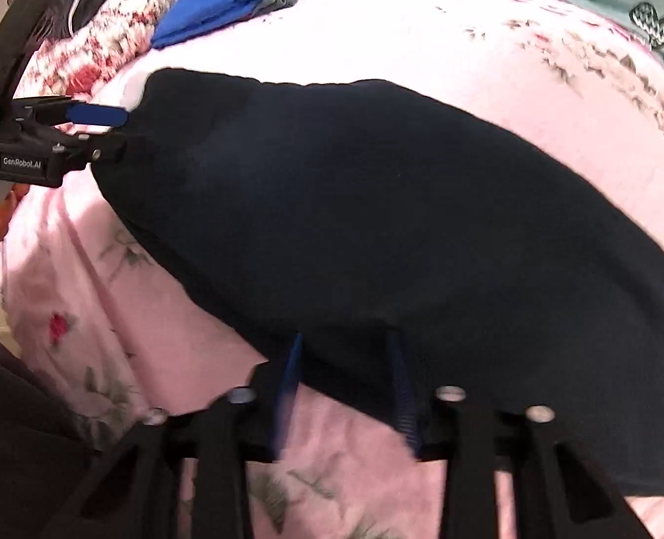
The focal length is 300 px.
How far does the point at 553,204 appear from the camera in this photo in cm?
12.4

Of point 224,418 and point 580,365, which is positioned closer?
point 224,418

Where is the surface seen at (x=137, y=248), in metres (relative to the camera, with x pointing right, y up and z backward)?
(-0.133, 0.013, -0.176)

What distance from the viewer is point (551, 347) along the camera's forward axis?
0.337 feet

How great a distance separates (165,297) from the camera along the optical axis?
155mm

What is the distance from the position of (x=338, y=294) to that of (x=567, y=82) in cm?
30.3

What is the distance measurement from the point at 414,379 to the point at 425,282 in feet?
0.159

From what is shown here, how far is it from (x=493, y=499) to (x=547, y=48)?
40.2cm

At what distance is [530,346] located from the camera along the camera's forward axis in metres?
0.105

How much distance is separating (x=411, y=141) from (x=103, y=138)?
0.559 ft

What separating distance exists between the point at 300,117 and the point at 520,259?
5.50 inches

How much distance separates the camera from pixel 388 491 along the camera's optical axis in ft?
0.323

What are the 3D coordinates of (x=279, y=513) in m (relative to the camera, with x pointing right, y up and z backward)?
(-0.024, -0.106, -0.098)

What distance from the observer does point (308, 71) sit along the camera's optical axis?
0.231 m

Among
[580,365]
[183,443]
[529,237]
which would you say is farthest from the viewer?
[529,237]

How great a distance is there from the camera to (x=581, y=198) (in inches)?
4.82

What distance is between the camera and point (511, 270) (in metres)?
0.118

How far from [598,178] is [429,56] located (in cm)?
18.0

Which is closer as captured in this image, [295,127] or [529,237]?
[529,237]

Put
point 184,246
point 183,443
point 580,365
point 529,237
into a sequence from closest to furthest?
point 183,443 < point 580,365 < point 529,237 < point 184,246

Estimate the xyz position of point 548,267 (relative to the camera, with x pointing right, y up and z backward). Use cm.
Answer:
(10.0, 0.0, -11.5)

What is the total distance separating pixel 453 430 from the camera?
0.207ft

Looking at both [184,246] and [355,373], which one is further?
[184,246]
